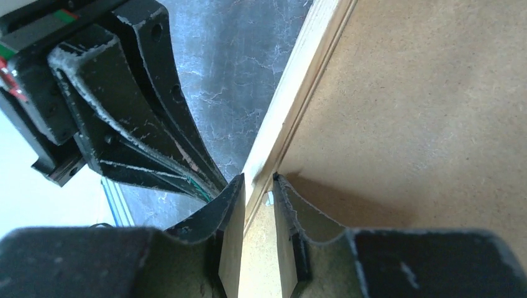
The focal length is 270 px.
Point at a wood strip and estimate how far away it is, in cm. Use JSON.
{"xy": [330, 12], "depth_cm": 11.7}
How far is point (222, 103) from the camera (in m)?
0.214
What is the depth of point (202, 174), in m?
0.154
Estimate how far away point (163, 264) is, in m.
0.039
